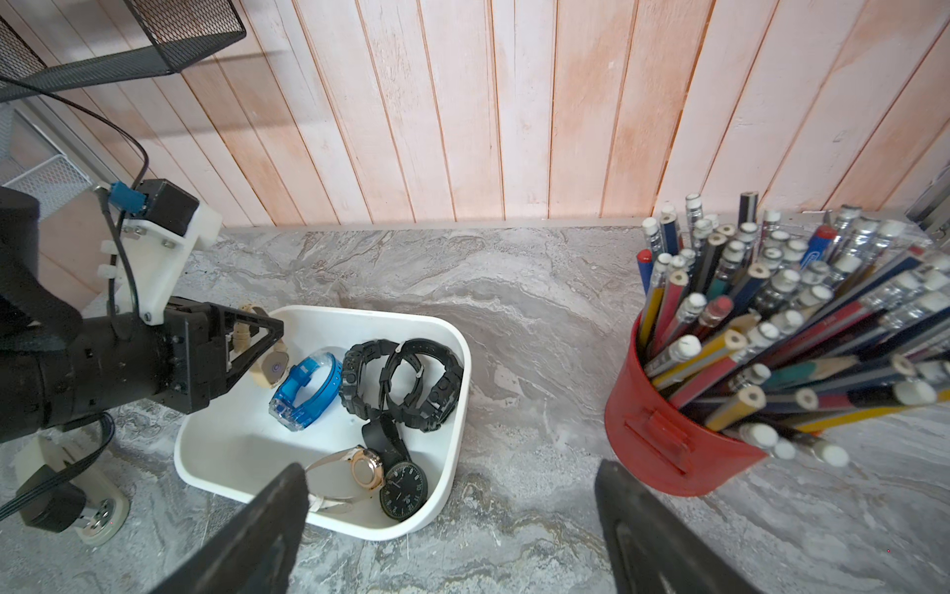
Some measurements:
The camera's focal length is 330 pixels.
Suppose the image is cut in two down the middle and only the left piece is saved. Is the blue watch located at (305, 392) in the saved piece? yes
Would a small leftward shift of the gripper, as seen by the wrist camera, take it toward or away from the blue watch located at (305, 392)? toward
